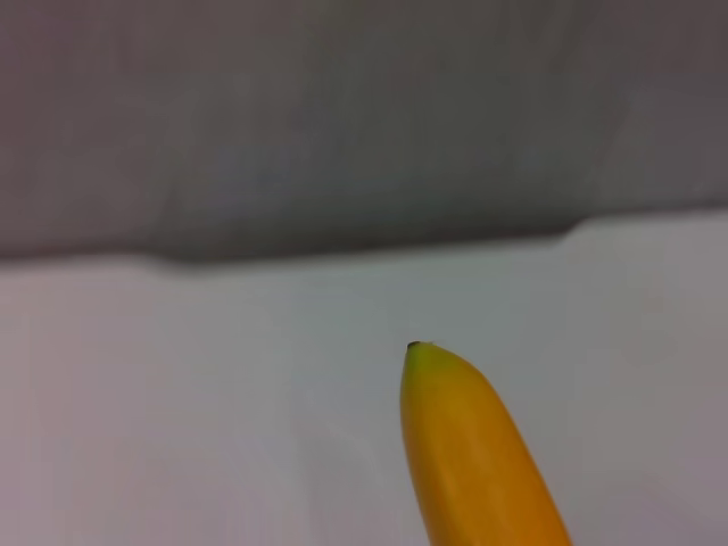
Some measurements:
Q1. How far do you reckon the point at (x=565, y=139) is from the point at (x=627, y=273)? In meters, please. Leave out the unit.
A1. 0.118

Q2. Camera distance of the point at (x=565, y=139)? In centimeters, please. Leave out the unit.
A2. 52.6

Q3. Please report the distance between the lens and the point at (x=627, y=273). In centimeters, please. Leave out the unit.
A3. 55.0

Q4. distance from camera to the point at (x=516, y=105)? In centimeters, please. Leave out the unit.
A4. 49.7

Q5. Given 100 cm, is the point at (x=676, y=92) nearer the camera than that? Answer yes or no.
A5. yes

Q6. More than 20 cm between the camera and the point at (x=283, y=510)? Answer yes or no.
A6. yes

